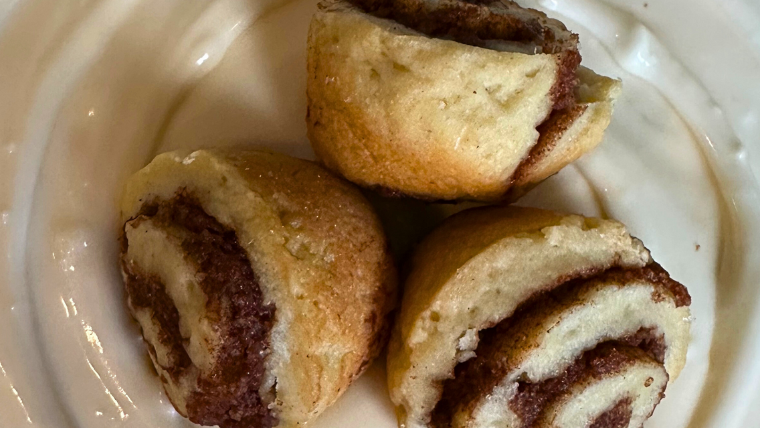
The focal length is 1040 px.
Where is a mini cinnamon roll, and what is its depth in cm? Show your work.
Location: (447, 90)
Opposite edges: (307, 68), (609, 114)
Size in the image = √((609 − 307)² + (114 − 68)²) = 305 px
Physical size ≈ 3.8 cm
Distance = focal length × physical size ÷ size in the image = 1040 × 3.8 ÷ 305 = 13.0 cm
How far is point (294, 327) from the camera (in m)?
0.128
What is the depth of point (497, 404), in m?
0.132
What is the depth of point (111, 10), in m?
0.152
